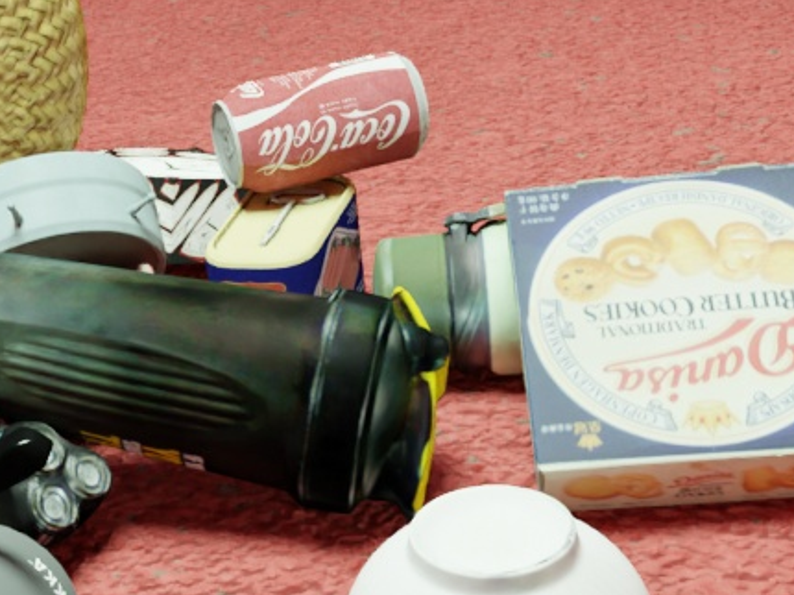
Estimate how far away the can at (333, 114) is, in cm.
82.1
